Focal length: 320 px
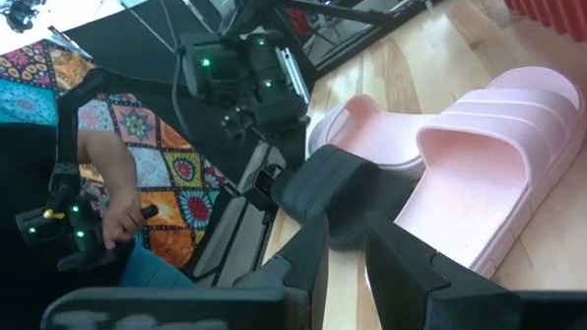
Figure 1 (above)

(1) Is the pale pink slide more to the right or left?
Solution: right
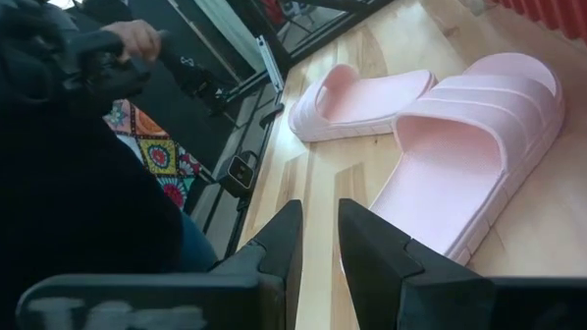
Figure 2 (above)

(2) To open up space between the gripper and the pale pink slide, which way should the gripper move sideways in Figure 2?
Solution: left
